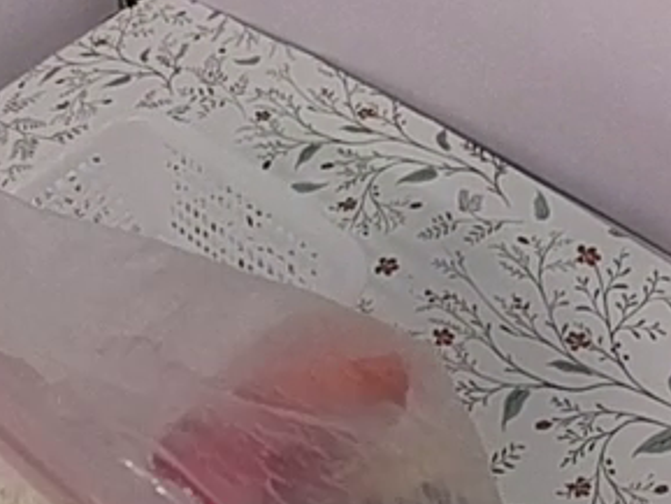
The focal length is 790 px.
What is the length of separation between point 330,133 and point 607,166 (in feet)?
0.774

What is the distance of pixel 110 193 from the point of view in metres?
0.576

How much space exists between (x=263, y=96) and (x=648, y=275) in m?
0.378

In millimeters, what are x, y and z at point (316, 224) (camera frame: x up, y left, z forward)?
(19, 13, 553)

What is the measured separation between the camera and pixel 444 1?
1.901ft

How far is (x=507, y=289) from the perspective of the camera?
542mm

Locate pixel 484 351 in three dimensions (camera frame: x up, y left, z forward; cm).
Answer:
(-6.5, -9.8, 51.3)

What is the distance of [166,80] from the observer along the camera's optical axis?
0.765 metres

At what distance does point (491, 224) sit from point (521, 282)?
0.194 ft

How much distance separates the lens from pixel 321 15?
709mm

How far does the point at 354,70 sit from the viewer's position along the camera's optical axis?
2.387ft

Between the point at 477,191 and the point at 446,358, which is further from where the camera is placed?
the point at 477,191

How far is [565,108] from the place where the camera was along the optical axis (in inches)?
21.90

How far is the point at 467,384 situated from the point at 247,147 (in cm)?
29.8

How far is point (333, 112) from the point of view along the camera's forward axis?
692 mm

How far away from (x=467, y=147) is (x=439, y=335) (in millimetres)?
188

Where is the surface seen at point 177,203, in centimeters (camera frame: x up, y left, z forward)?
(3.7, 11.6, 57.6)

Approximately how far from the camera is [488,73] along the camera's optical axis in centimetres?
59.7

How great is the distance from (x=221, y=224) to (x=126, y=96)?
27.5 cm
